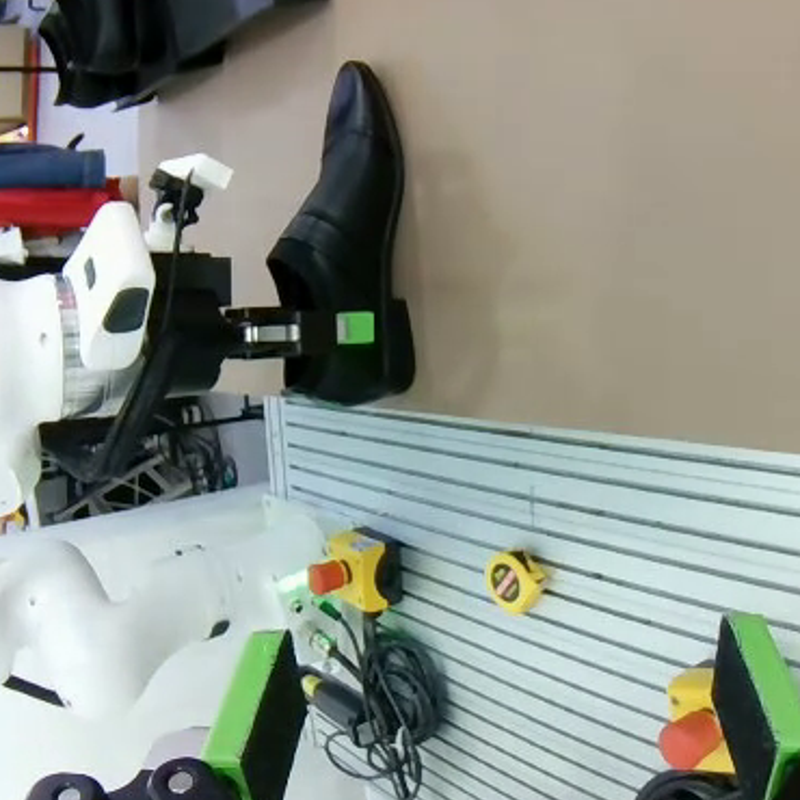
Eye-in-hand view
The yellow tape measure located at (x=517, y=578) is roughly 6 centimetres across.
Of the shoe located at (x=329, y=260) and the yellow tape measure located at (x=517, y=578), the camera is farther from the yellow tape measure.
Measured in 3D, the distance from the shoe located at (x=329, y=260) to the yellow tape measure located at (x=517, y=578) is 35 centimetres.
